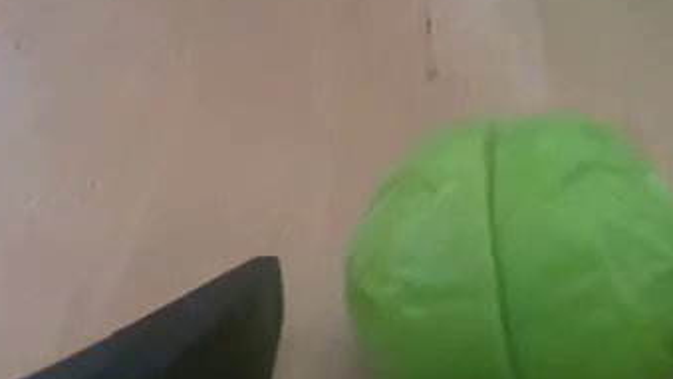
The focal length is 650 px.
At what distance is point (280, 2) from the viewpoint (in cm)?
17.4

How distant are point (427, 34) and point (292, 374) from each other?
9.1 centimetres

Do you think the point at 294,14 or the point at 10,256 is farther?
the point at 294,14

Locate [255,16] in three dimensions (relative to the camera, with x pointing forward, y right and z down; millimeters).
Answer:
(172, -20, -45)

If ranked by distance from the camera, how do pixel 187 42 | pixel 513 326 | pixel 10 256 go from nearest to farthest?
pixel 513 326, pixel 10 256, pixel 187 42

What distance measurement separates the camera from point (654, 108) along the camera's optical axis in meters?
0.140

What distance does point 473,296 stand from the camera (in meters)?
0.086

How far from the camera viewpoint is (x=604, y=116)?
14.0 cm

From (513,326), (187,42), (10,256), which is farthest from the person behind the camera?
(187,42)

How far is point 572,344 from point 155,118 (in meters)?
0.108

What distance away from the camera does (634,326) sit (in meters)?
0.083

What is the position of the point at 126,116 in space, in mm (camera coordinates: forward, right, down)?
(156, -48, -17)

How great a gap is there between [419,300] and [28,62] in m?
0.128

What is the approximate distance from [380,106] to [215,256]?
0.050 metres

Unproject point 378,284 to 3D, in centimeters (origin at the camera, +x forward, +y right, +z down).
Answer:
(9.3, 0.6, 1.4)

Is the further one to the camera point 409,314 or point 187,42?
point 187,42

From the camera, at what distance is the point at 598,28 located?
157 mm

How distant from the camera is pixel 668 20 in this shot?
155mm

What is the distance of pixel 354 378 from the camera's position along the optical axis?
0.113 meters

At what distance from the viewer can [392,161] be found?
13.9 centimetres

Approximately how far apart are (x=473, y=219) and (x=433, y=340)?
0.018 m

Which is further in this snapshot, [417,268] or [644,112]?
[644,112]
